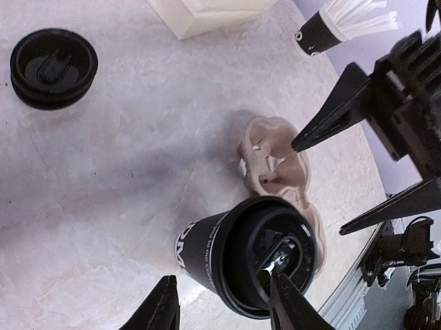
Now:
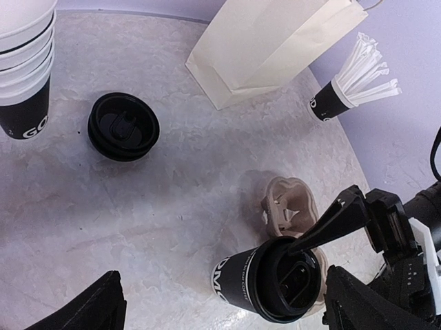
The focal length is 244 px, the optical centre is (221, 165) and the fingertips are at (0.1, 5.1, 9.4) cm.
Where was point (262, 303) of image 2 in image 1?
[231, 291]
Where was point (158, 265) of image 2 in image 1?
[105, 238]
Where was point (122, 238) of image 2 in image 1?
[59, 207]
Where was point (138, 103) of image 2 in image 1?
[71, 37]
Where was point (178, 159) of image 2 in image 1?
[127, 100]
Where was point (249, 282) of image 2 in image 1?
[213, 265]
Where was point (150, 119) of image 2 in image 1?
[87, 54]
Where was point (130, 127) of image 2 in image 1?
[63, 67]
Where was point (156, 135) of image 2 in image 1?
[93, 71]
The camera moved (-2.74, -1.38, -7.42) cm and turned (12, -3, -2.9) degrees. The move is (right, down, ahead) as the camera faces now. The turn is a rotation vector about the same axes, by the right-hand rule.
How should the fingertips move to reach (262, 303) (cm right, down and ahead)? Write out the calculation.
Match in image 1: (231, 291)
Lens distortion: too large to triangulate
Depth: about 19.2 cm
Right of the camera: about 3.7 cm
Down from the camera: about 12.4 cm
Offset = (right, down, depth) - fingertips = (3.7, 12.4, 19.2) - (0.1, 5.1, 9.4) = (3.6, 7.3, 9.8) cm
Between the fingers? no
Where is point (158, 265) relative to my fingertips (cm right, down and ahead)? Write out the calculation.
Match in image 1: (105, 238)
Lens distortion: too large to triangulate
Depth: about 26.3 cm
Right of the camera: about -7.3 cm
Down from the camera: about 11.7 cm
Offset = (right, down, depth) - fingertips = (-7.3, 11.7, 26.3) - (0.1, 5.1, 9.4) = (-7.4, 6.6, 16.9) cm
Between the fingers? no
